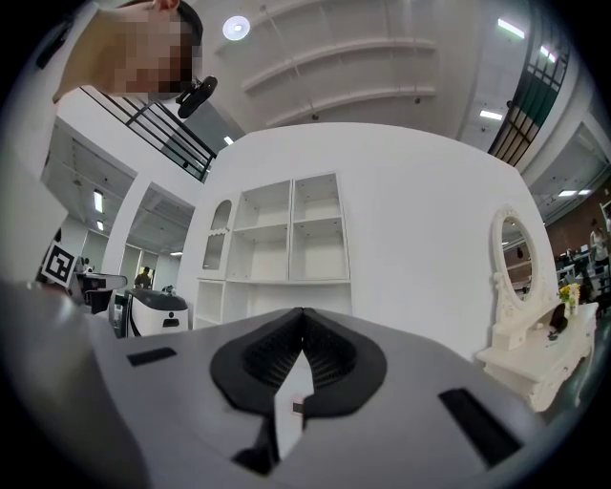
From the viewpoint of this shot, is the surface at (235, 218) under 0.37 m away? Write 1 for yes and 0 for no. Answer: 0
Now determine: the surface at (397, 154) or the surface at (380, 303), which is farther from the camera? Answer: the surface at (397, 154)
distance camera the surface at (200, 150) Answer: about 2.228 m
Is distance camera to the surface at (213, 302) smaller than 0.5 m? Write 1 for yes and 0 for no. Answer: 0
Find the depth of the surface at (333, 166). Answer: about 1.100 m
